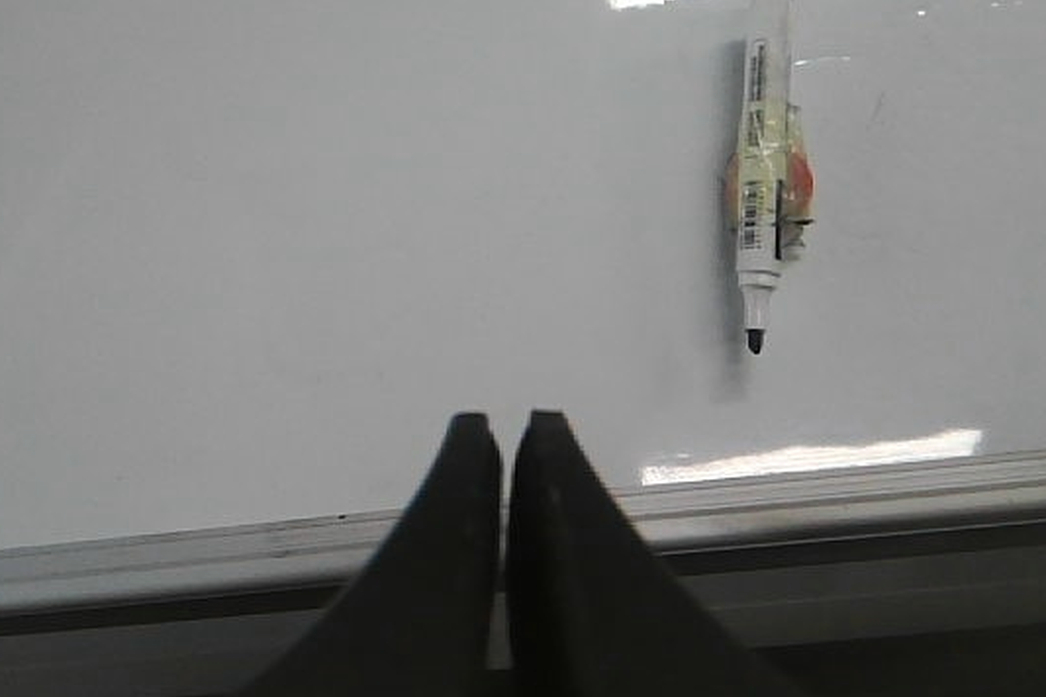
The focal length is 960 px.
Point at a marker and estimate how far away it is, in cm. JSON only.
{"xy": [764, 143], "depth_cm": 32.6}
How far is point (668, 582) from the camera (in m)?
0.080
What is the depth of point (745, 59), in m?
0.343
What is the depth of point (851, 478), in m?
0.313
